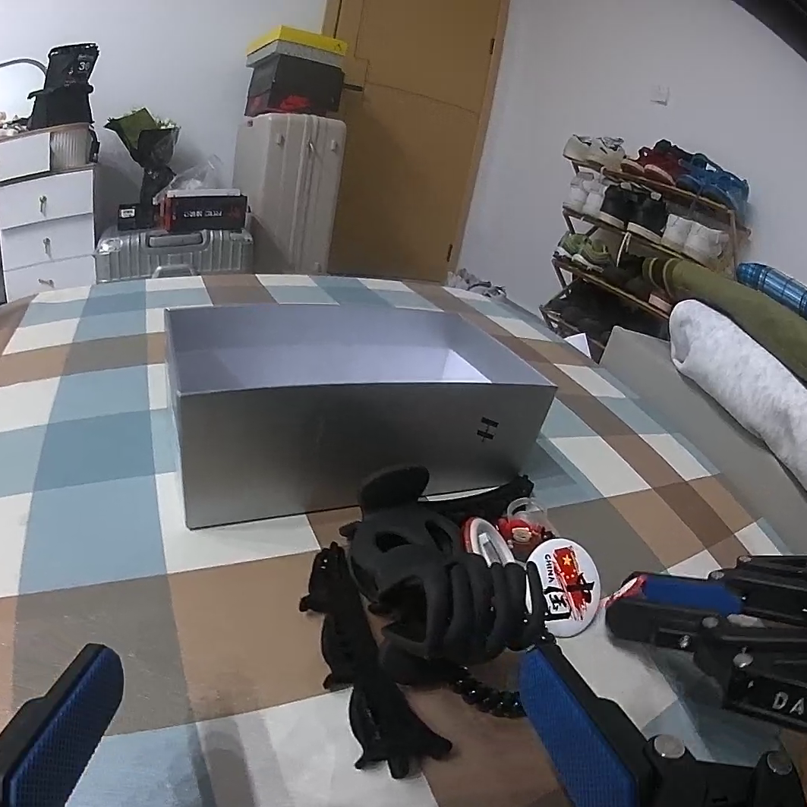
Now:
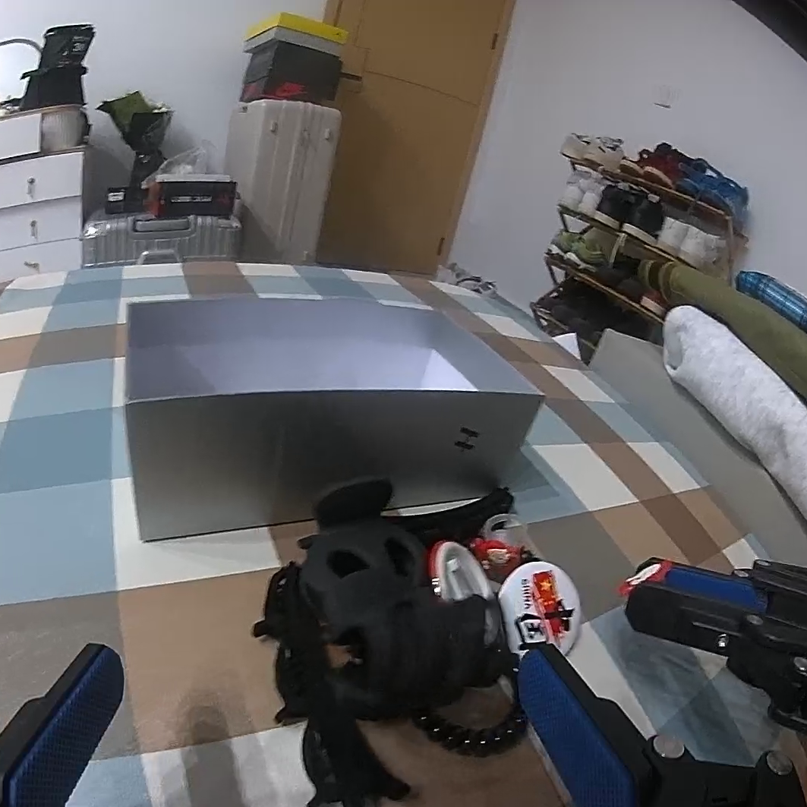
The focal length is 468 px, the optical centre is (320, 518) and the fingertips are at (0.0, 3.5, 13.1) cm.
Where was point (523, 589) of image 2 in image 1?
[546, 563]
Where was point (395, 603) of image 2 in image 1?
[445, 563]
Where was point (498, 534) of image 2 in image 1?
[520, 515]
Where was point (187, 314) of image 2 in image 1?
[223, 318]
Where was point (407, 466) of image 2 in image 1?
[435, 456]
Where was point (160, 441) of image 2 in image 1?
[208, 434]
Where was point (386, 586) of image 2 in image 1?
[428, 556]
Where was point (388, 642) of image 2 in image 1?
[441, 598]
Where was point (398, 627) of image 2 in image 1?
[450, 583]
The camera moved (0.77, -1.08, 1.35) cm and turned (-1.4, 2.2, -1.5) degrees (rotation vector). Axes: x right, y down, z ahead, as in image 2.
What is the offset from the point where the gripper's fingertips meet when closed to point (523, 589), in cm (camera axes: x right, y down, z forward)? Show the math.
Match in image 1: (546, 563)
Lens distortion: large, but it has little effect on this depth
Without the rotation = (546, 563) rotated by (1.4, -2.2, 1.5) degrees = (523, 556)
Shift in y = 556 − 589 = -33 px
Pixels from centre = 556 − 518 = 38 px
Depth = (focal length × move down − pixels from centre × move ahead) ÷ shift = (468 × (-1.08) − 38 × 1.35) ÷ (-33) = (-505.44 − 51.3) ÷ (-33) = -556.74 ÷ (-33) = 16.9 cm
Right of the camera ≈ 7.9 cm
Down from the camera ≈ 2.8 cm
From the fingertips = (right, down, depth) − fingertips = (7.9, 2.8, 16.9) − (0.0, 3.5, 13.1) = (7.9, -0.7, 3.8) cm
Between the fingers? no
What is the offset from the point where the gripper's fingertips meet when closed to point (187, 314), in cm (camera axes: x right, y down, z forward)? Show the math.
Match in image 1: (223, 318)
Lens distortion: too large to triangulate
Depth ≈ 20.5 cm
Right of the camera ≈ -6.4 cm
Down from the camera ≈ -9.8 cm
From the fingertips = (right, down, depth) − fingertips = (-6.4, -9.8, 20.5) − (0.0, 3.5, 13.1) = (-6.4, -13.3, 7.4) cm
Between the fingers? no
